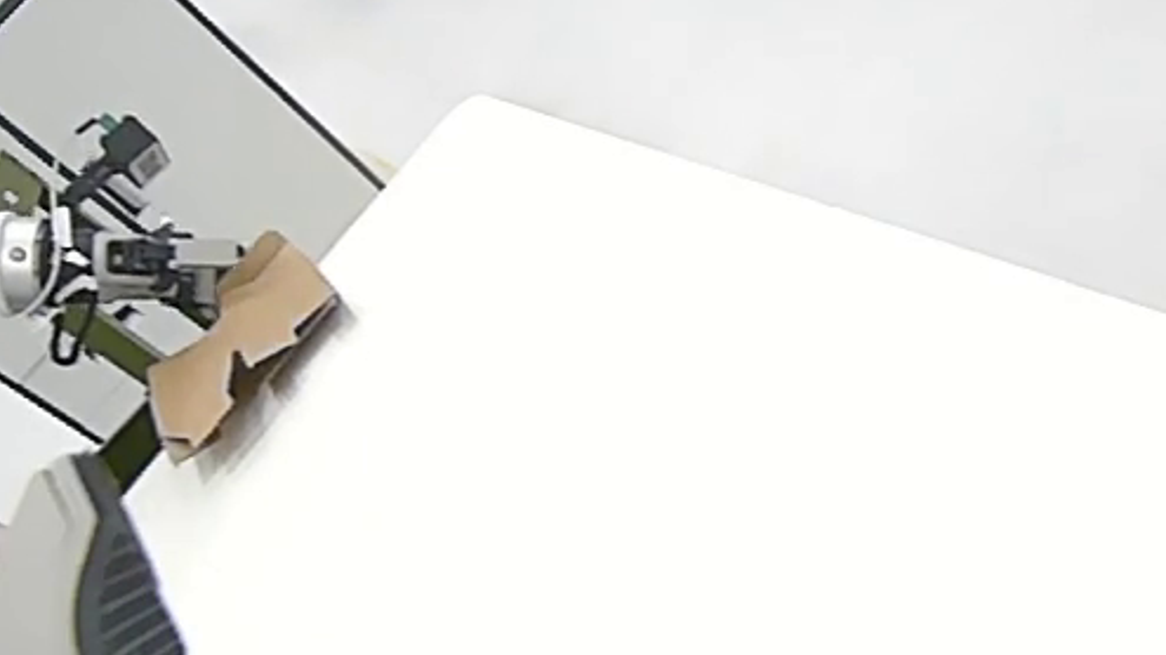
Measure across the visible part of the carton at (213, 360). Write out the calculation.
Actual size ~ 15.6 cm
Edges: (155, 424), (308, 258)
Size in the image = sqrt((308 - 155)**2 + (424 - 258)**2) = 226 px
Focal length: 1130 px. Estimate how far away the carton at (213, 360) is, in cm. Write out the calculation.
Depth = focal length * actual size / size in the image = 1130 * 15.6 / 226 = 78.0 cm
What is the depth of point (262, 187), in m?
1.62
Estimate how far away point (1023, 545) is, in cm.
32.7
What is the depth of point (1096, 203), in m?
1.31
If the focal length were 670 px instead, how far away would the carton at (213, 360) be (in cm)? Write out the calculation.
Depth = focal length * actual size / size in the image = 670 * 15.6 / 226 = 46.2 cm
